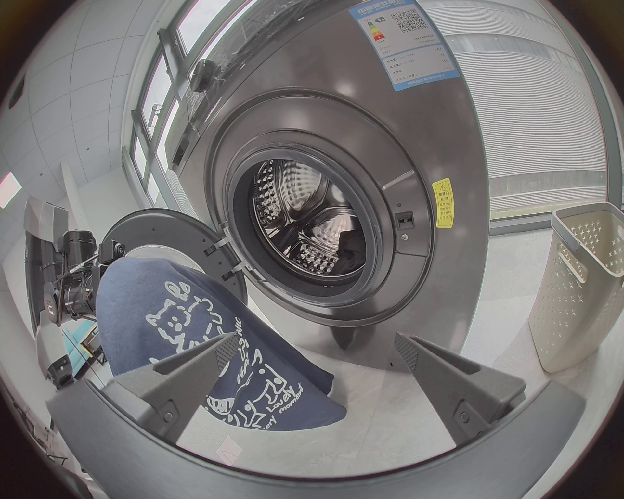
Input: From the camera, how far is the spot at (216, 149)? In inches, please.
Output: 10.4 inches
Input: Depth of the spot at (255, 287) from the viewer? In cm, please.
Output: 49.0 centimeters
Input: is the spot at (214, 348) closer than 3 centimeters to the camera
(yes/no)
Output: no
